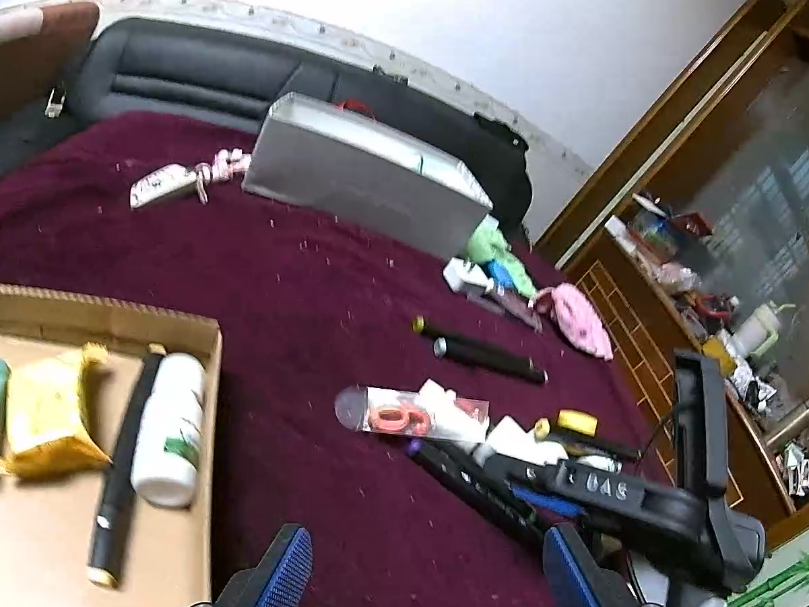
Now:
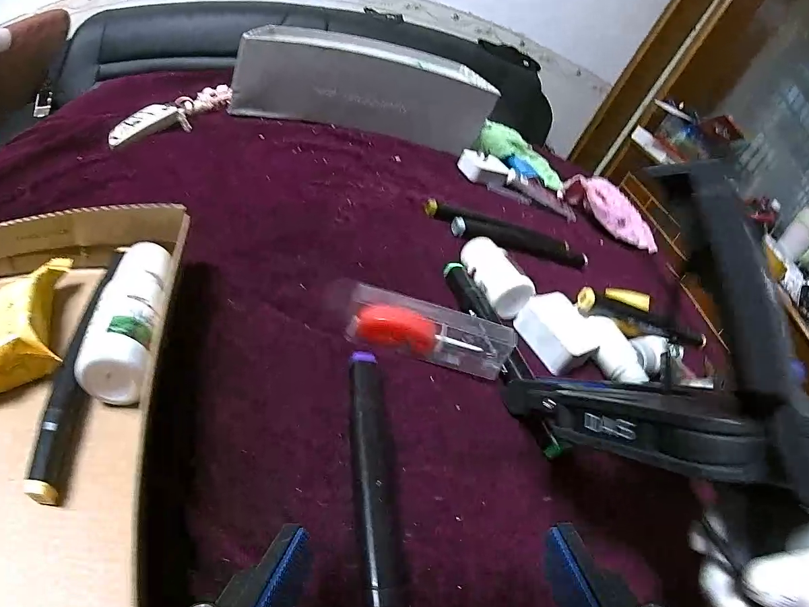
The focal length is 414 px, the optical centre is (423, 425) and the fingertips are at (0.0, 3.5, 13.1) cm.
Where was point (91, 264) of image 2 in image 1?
[122, 351]
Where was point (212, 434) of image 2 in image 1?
[245, 539]
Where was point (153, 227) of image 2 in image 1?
[187, 336]
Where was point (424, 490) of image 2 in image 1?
[413, 580]
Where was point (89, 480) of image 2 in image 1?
[143, 569]
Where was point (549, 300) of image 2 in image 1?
[510, 425]
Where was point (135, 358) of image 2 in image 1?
[190, 479]
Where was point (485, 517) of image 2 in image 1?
[461, 597]
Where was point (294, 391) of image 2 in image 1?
[310, 507]
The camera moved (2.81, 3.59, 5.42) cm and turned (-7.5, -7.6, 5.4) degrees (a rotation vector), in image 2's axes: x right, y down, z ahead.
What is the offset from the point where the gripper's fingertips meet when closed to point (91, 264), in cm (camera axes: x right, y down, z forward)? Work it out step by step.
In image 1: (122, 351)
Lens distortion: too large to triangulate
Estimated depth ≈ 16.7 cm
Right of the camera ≈ -19.1 cm
Down from the camera ≈ -9.3 cm
Offset = (right, down, depth) − fingertips = (-19.1, -9.3, 16.7) − (0.0, 3.5, 13.1) = (-19.1, -12.8, 3.6) cm
Between the fingers? no
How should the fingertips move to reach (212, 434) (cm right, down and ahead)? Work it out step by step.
In image 1: (245, 539)
Lens distortion: significant, but it mostly cancels in the depth
Without the rotation = (245, 539) rotated by (7.5, 7.6, -5.4) degrees = (319, 491)
Disparity in x = 319 − 212 = 107 px
Pixels from centre = 319 − 423 = -104 px
Depth = (focal length × move right − pixels from centre × move ahead) ÷ disparity = (414 × 2.81 − (-104) × 5.42) ÷ 107 = (1163.34 − (-563.68)) ÷ 107 = 1727.02 ÷ 107 = 16.1 cm
Right of the camera ≈ -9.0 cm
Down from the camera ≈ 0.4 cm
Offset = (right, down, depth) − fingertips = (-9.0, 0.4, 16.1) − (0.0, 3.5, 13.1) = (-9.0, -3.1, 3.0) cm
Between the fingers? no
